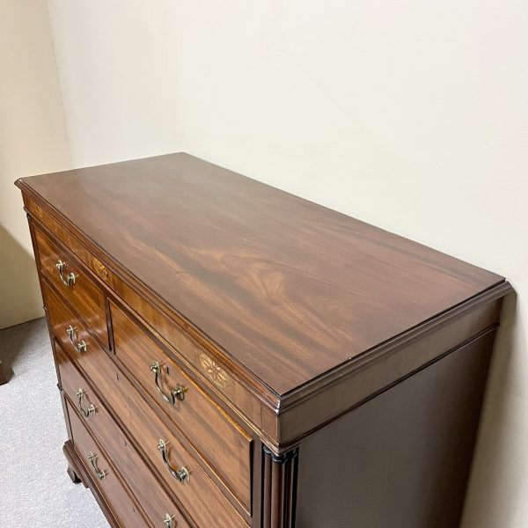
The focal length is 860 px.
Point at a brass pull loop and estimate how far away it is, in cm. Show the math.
Location: (173, 472)
Endpoints: (157, 443), (186, 481)
Size in the image = √((186 - 157)² + (481 - 443)²) = 48 px
Actual size ≈ 9.3 cm
Depth = focal length × actual size / size in the image = 860 × 9.3 / 48 = 166.6 cm
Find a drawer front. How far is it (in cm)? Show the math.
Location: (186, 408)
Endpoints: (110, 304), (249, 509)
Size in the image = √((249 - 110)² + (509 - 304)²) = 248 px
Actual size ≈ 45.4 cm
Depth = focal length × actual size / size in the image = 860 × 45.4 / 248 = 157.4 cm
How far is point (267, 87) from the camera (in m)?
2.042
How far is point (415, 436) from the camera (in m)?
1.609
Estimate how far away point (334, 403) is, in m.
1.382
